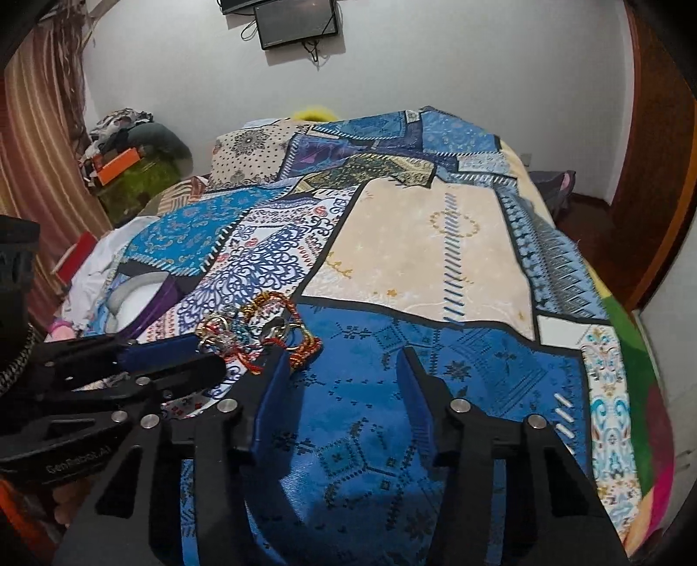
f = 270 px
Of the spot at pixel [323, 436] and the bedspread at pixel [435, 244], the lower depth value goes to the spot at pixel [323, 436].
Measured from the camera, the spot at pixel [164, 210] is 93.1 cm away.
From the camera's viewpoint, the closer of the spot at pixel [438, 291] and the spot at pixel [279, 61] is the spot at pixel [438, 291].
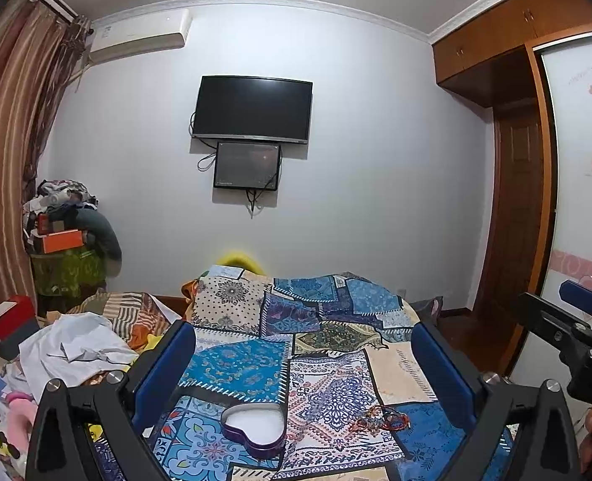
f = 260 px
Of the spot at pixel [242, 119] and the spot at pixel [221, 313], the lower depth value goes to the spot at pixel [221, 313].
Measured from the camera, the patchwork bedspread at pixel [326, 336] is 65.3 cm away.
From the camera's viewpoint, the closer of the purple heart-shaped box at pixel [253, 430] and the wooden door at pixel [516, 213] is the purple heart-shaped box.
